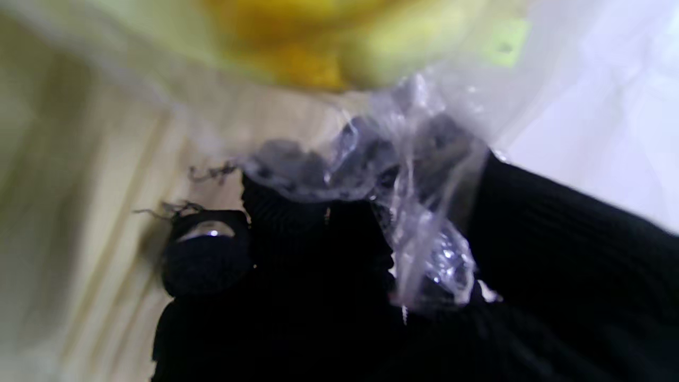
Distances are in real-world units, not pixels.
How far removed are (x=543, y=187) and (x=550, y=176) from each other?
11.04 inches

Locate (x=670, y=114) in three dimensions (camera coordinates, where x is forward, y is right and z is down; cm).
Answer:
(25.0, 29.4, -6.7)

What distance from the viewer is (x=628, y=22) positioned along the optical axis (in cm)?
25.2

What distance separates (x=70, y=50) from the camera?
0.194 m

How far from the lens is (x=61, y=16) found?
0.597 feet

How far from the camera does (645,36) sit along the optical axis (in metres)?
0.249

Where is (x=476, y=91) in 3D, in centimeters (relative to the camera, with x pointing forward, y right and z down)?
(29.0, 13.8, -9.9)

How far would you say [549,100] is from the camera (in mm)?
281

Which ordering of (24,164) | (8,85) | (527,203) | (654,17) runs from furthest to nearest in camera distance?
(654,17) → (24,164) → (8,85) → (527,203)

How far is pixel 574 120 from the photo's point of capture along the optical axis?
0.900 ft

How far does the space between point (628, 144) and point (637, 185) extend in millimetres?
39

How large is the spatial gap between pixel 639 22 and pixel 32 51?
1.549 ft

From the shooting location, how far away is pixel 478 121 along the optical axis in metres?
0.300

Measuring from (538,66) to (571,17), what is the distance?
50 millimetres

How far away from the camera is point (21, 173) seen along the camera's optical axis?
204 millimetres

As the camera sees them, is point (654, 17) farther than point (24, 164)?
Yes

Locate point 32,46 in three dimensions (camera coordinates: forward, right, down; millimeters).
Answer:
(181, -196, -92)

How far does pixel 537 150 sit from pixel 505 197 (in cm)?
27.8

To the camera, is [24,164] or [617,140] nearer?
[24,164]

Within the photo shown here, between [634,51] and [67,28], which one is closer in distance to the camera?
[67,28]

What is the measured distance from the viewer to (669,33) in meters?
0.244

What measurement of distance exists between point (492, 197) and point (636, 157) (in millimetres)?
310

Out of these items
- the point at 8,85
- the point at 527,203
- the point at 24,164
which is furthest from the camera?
the point at 24,164
